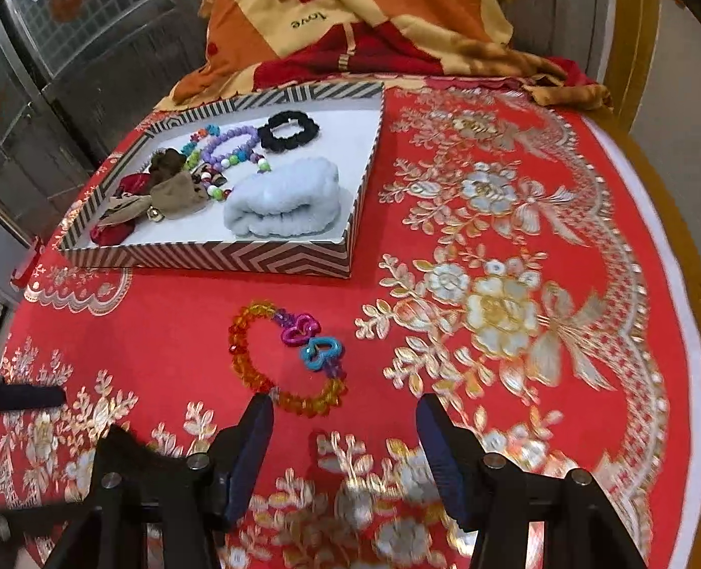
Say the depth of the striped tray @ (215, 259). [cm] A rough figure will do. 20 cm
Looking at this photo, is the spot at (459, 327) or the spot at (505, 491) farther from where the picture was taken? The spot at (459, 327)
Relative to the spot at (409, 441), how far back does the spot at (415, 271) sit? [cm] A rough figure will do. 5 cm
Determine whether the spot at (129, 490) is located at a distance greater than 2.5 cm from the camera. Yes
